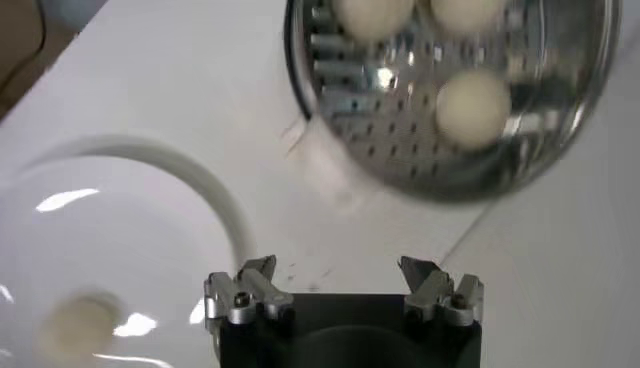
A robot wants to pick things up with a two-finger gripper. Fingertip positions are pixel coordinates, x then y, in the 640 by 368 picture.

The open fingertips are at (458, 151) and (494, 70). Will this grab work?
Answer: Yes

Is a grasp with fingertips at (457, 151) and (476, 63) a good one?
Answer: Yes

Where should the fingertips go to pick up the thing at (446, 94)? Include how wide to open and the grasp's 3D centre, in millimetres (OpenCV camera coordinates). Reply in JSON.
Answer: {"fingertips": [[457, 151], [481, 64]], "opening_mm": 90, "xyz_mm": [150, -79, 336]}

